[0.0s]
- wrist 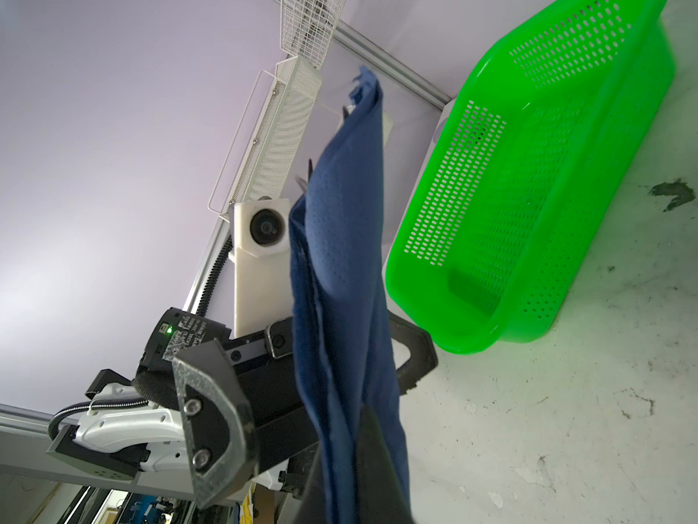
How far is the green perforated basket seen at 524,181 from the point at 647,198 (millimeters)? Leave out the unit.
149
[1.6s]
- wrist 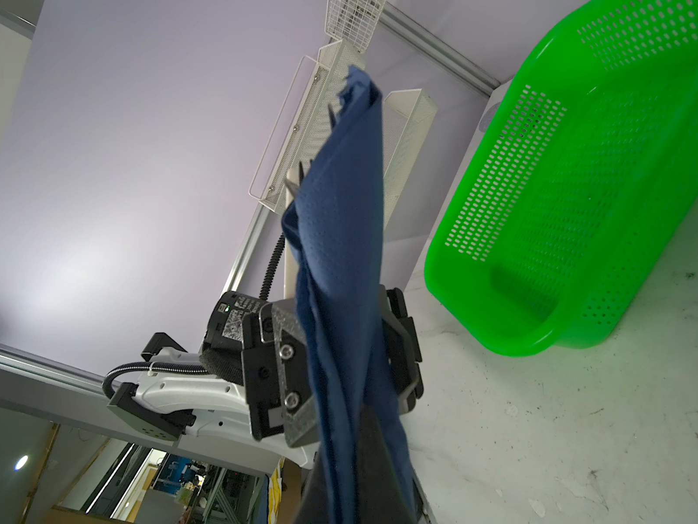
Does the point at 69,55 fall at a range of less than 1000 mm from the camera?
yes
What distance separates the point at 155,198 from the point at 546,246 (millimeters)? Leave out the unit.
758
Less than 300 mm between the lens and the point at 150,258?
no
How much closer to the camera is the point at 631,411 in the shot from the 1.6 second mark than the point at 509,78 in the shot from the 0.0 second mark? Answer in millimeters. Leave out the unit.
175
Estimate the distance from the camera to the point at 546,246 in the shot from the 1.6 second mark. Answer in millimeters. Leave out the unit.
384
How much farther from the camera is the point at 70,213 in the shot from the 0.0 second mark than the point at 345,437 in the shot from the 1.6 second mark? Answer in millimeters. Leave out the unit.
536
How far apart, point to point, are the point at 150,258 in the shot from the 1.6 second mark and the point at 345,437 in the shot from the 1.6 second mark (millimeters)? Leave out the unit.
767
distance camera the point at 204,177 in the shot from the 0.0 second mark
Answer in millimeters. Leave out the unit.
660
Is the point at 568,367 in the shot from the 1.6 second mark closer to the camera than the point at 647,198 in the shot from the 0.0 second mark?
no
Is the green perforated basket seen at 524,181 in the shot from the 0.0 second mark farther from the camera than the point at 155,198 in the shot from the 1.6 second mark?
no
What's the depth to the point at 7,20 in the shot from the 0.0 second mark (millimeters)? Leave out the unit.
540
